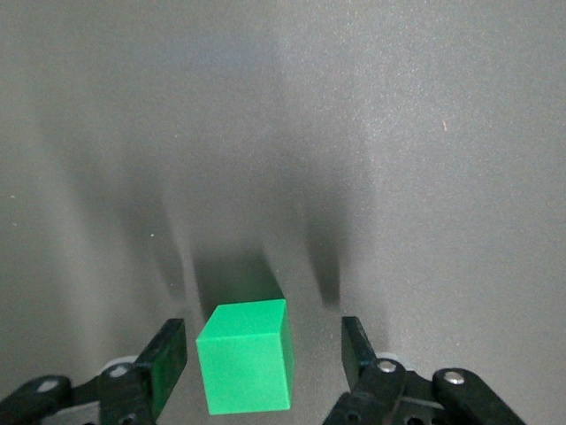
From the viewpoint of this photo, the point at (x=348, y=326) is 0.143 m away.
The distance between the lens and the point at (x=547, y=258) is 0.156 m.
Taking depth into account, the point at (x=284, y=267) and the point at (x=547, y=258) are 0.122 m apart.
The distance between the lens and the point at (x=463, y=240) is 0.157 m.
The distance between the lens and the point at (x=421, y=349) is 0.168 m.
